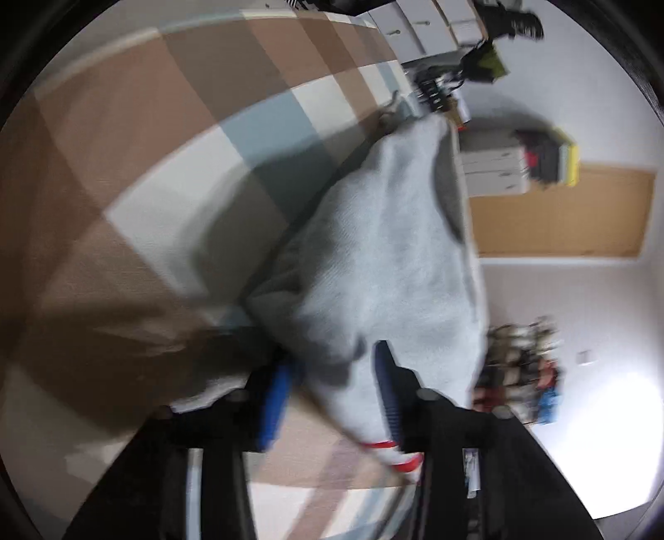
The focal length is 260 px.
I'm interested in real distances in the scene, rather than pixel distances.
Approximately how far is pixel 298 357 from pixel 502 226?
2.05 metres

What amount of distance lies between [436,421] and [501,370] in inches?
58.72

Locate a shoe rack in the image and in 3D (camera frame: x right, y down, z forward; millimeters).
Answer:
[519,370], at (1013, 469, 1030)

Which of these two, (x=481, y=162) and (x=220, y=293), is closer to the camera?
(x=220, y=293)

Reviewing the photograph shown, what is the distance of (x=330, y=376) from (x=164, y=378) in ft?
0.24

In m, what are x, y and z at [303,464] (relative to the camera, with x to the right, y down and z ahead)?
(-0.018, 0.122, 0.138)

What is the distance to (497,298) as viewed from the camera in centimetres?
166.8

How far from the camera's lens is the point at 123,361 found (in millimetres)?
68

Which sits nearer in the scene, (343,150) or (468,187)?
(343,150)

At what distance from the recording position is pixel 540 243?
58.86 inches

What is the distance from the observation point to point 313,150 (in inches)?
5.78

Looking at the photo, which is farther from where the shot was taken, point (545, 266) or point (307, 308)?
point (545, 266)

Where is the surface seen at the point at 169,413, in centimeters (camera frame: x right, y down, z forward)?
(-5.3, 4.3, 6.4)

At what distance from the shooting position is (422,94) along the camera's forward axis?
2.368 ft

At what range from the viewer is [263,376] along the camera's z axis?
92 millimetres

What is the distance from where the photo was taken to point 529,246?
1.57 metres

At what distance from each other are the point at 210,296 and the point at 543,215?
2.09 metres

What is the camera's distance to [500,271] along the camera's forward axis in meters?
1.80
